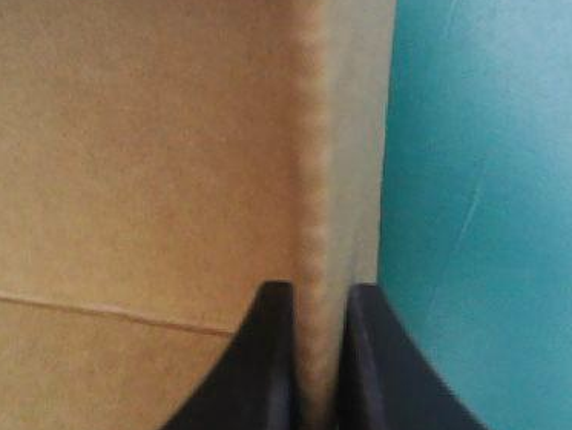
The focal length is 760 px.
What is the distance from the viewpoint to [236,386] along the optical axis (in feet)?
0.30

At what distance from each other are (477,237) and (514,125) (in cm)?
3.4

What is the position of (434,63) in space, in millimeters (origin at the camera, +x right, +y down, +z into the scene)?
(43, -44, 216)

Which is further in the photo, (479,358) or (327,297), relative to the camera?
(479,358)

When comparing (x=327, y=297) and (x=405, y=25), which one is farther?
(x=405, y=25)

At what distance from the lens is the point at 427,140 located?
0.22 meters

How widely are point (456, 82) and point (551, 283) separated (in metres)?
0.06

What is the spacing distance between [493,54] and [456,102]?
0.02 meters

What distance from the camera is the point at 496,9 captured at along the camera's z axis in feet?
0.69

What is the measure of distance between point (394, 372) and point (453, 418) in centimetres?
1.1

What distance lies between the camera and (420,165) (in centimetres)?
22.2

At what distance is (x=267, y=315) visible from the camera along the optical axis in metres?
0.11

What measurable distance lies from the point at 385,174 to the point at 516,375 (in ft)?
0.23

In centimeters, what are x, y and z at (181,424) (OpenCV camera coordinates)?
(-1.1, 2.2, 8.3)

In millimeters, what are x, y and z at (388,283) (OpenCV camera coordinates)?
(31, 20, 229)

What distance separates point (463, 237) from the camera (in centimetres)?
22.1

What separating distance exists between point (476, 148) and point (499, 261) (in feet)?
0.11

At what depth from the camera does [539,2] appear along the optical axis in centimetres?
20.6

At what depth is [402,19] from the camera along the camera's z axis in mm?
216

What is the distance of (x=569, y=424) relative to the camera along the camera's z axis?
0.22 meters
